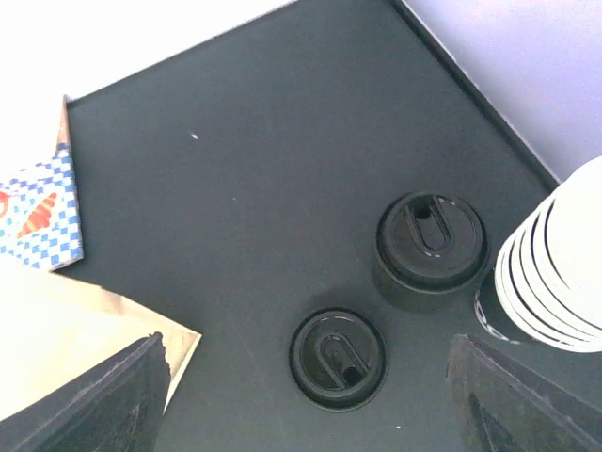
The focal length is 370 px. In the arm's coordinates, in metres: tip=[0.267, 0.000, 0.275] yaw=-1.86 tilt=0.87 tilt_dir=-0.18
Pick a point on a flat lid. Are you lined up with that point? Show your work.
Flat lid: pixel (337, 358)
Where the gripper would land if lowered straight down: (343, 378)
Gap right in the image ≈ -0.005 m
Gap up in the image ≈ 0.016 m
Image right, in the arm's axes = (cos(yaw), sin(yaw)) = (cos(-1.86), sin(-1.86)) = (-0.285, -0.958)
Image up, in the arm's axes = (-sin(yaw), cos(yaw)) = (0.958, -0.285)
Move = gap right * image right + gap up * image up = -0.005 * (-0.285, -0.958) + 0.016 * (0.958, -0.285) = (0.017, 0.000) m
Goal = tip + move = (0.267, 0.000) + (0.017, 0.000) = (0.284, 0.000) m
Length of the move = sqrt(0.017^2 + 0.000^2) = 0.017 m
Lined up (within 0.02 m)? 0.017 < 0.02, so yes
